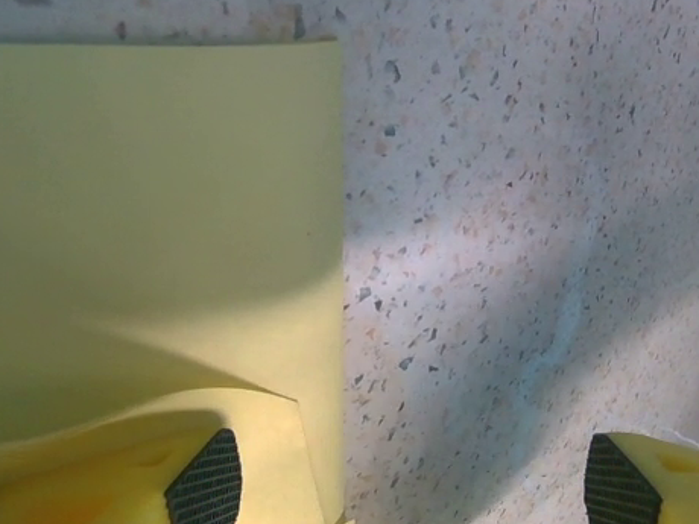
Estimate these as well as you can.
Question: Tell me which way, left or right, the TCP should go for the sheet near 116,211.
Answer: Left

